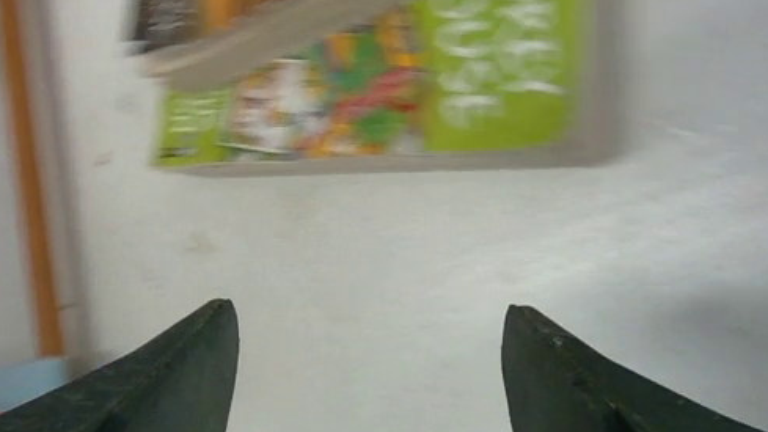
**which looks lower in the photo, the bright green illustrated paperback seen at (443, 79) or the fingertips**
the fingertips

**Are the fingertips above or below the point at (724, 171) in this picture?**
below

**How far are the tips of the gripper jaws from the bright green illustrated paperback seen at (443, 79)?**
118 millimetres

